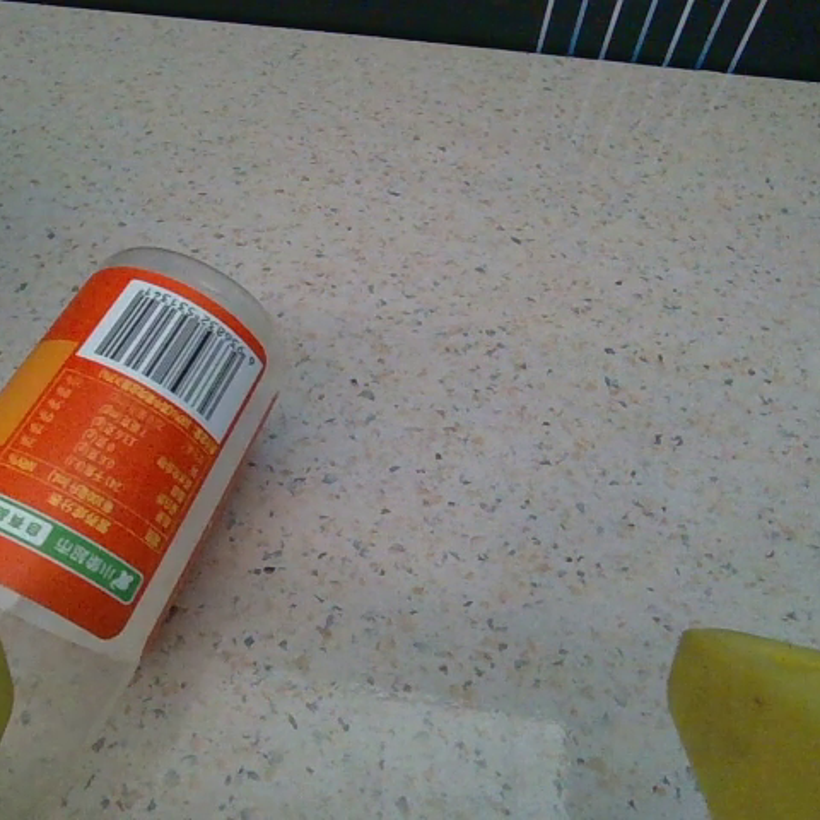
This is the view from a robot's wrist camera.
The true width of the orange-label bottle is 1.9 inches.
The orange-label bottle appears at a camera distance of 5.0 inches.
